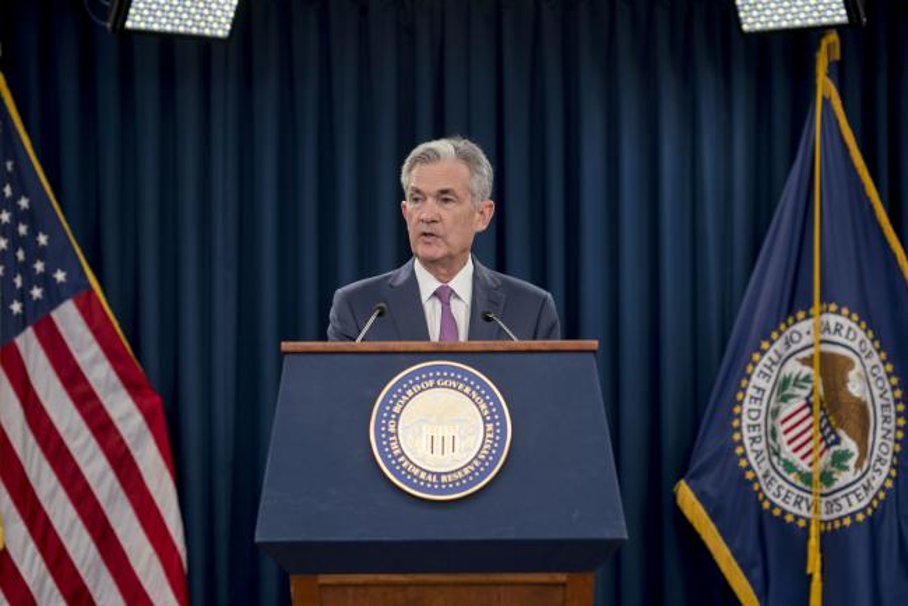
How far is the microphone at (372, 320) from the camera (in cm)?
482.4
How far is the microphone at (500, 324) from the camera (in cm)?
496.1
